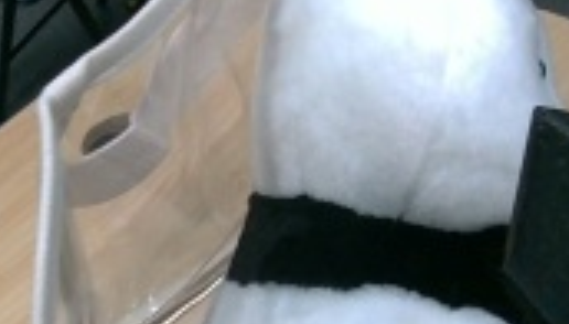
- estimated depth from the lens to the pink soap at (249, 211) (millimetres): not visible
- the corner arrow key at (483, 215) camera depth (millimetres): not in view
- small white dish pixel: small white dish not visible
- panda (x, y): (405, 77)
